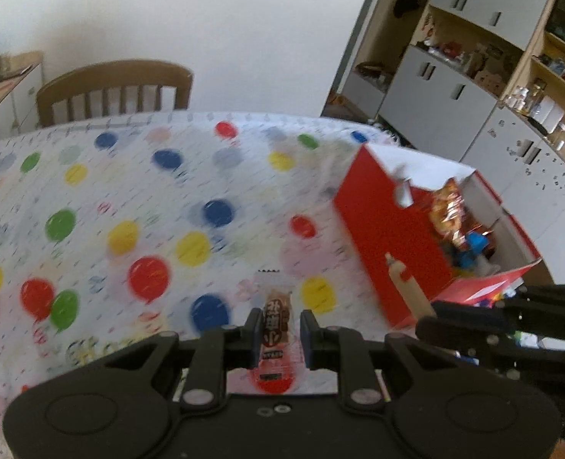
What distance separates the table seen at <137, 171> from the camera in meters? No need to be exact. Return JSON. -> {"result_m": 0.35}
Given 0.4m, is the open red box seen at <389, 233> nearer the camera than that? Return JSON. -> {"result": true}
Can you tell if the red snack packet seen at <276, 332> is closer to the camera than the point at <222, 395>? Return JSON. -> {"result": false}
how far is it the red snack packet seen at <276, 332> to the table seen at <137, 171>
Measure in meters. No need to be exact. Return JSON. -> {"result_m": 0.32}
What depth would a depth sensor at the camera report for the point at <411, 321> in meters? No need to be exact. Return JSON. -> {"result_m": 0.28}
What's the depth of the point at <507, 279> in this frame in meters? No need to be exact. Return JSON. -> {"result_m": 0.28}
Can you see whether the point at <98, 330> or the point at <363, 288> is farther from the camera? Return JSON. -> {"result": "point at <363, 288>"}
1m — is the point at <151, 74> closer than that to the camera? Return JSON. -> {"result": true}
